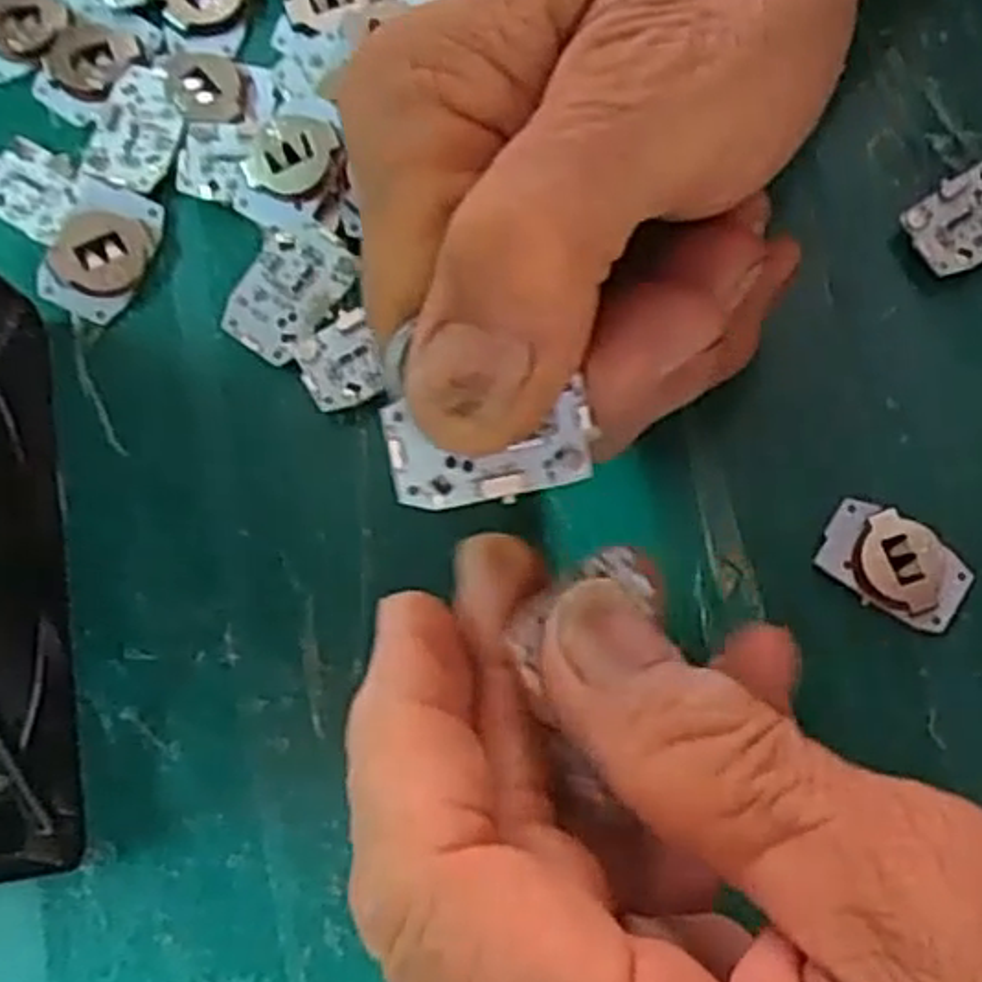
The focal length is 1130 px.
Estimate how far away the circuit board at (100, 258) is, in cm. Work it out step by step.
Edge pixels: (129, 191), (73, 317)
Physical span ≈ 3.0 cm
Apparent span = √((129 - 73)² + (317 - 191)²) = 138 px
Distance = focal length · physical span / apparent span = 1130 · 3.0 / 138 = 24.6 cm
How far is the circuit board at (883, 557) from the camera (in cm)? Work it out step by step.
Edge pixels: (825, 526), (963, 605)
Physical span ≈ 3.2 cm
Apparent span = √((963 - 825)² + (605 - 526)²) = 159 px
Distance = focal length · physical span / apparent span = 1130 · 3.2 / 159 = 22.7 cm
